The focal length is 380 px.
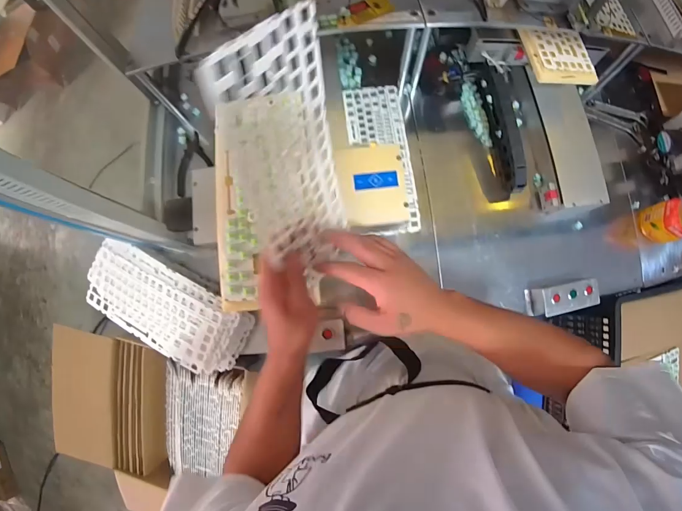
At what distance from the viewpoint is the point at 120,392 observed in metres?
0.844

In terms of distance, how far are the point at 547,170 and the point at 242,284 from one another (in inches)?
25.75

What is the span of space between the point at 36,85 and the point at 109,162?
95.4 cm

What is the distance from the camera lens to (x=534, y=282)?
74.1 centimetres

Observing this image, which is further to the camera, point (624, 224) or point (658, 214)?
point (624, 224)

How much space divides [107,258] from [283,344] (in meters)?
0.520

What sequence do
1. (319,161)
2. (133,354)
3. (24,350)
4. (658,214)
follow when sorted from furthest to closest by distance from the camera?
(24,350) > (133,354) > (658,214) > (319,161)

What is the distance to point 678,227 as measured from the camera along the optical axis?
594mm

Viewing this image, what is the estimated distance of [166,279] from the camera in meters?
0.667

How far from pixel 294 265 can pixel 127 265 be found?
1.540 feet

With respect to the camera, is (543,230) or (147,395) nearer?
(543,230)

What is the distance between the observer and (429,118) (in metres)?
0.791

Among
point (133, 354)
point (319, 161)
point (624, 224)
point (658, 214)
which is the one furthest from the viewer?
point (133, 354)

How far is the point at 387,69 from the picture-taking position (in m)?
0.800

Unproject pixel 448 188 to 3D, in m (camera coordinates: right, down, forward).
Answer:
(0.228, -0.141, 0.773)

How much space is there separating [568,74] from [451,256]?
44.2cm

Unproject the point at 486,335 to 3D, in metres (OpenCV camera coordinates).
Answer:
(0.155, 0.087, 0.375)

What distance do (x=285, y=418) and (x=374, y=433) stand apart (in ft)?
0.430

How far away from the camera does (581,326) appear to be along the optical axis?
831 millimetres

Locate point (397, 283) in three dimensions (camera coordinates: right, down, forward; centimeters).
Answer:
(6.0, 3.0, 40.2)

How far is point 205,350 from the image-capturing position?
644 millimetres

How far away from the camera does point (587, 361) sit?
1.125 ft

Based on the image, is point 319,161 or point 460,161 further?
point 460,161
